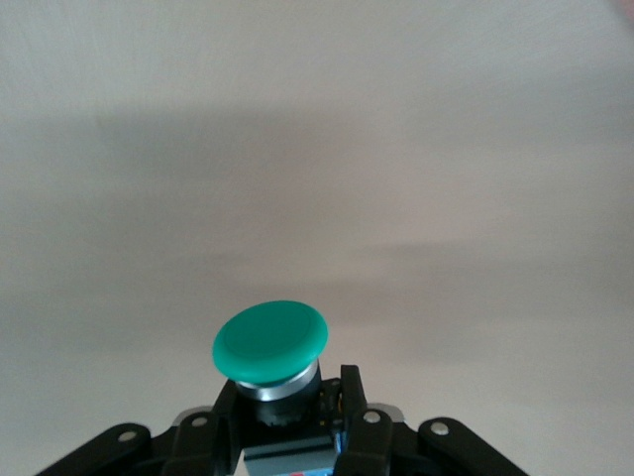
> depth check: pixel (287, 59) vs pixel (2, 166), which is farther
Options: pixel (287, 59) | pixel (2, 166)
pixel (2, 166)
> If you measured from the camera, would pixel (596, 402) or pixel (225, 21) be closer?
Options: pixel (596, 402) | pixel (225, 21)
pixel (225, 21)
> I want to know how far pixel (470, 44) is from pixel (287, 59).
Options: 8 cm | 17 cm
8 cm
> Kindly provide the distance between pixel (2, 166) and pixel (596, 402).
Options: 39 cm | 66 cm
39 cm
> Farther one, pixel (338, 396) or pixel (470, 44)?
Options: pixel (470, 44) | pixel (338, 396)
pixel (470, 44)
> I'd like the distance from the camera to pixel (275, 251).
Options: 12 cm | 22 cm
22 cm
